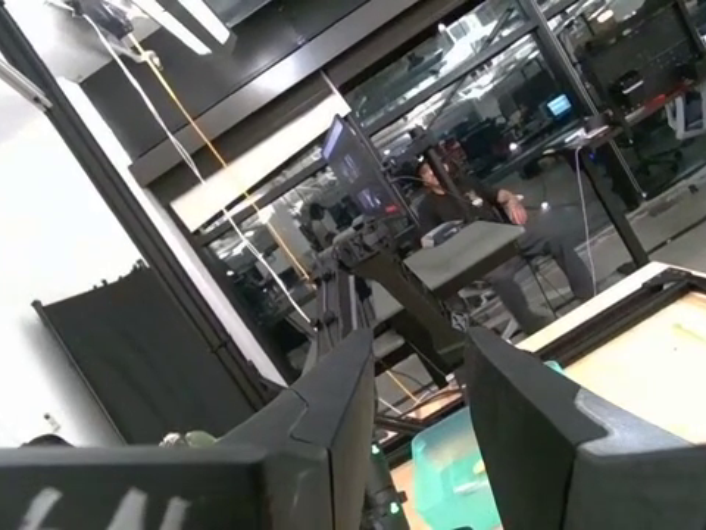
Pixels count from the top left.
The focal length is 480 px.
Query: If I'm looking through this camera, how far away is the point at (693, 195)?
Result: 3.436 meters.
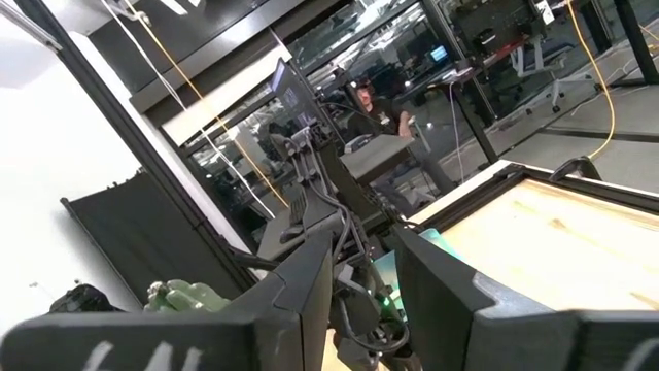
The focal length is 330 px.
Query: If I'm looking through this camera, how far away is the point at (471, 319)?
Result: 0.060 meters.
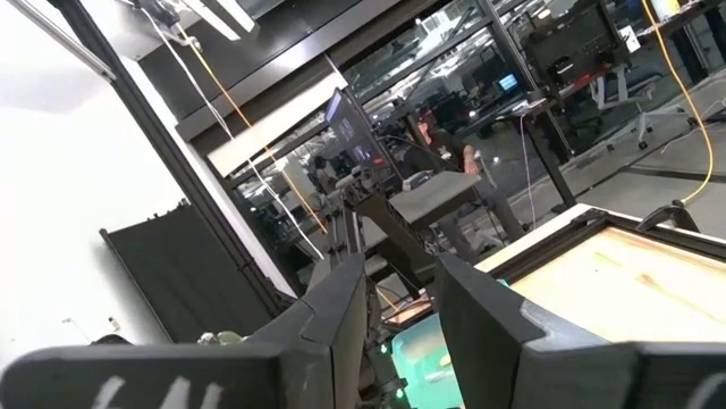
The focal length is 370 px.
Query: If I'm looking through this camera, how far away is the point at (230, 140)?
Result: 3.723 meters.
